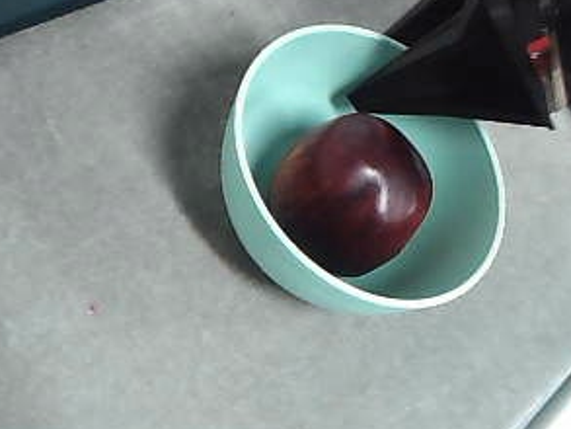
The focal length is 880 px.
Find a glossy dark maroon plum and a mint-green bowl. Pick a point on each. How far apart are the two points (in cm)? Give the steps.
Glossy dark maroon plum: at (351, 188), depth ~ 33.7 cm
Mint-green bowl: at (295, 84), depth ~ 37.3 cm
Difference across the image ~ 5.2 cm
Depth difference = 37.3 - 33.7 = 3.6 cm
Distance = sqrt(difference across the image**2 + depth difference**2) = sqrt(5.2**2 + 3.6**2) = 6.3 cm
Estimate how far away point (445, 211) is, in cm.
38.1
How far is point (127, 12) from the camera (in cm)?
38.2
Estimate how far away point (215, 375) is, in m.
0.339
